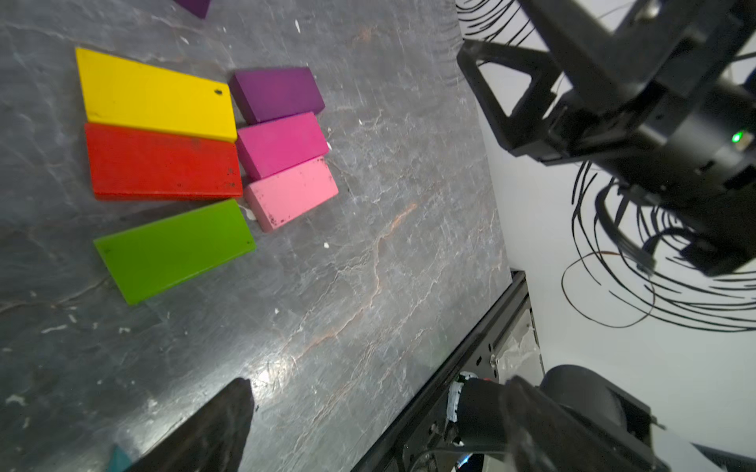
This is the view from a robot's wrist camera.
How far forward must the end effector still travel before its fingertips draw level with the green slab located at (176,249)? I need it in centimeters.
The green slab located at (176,249) lies ahead of the gripper tips, along the gripper axis, by 5.0 cm.

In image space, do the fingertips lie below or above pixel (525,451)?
In the picture, the fingertips are above pixel (525,451).

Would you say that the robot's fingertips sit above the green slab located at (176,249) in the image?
No.

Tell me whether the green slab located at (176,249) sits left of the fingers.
yes

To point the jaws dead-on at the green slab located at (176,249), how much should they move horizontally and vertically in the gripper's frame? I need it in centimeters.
To center the green slab located at (176,249) on the tool axis, the gripper moves 9.7 cm left and 2.5 cm up.

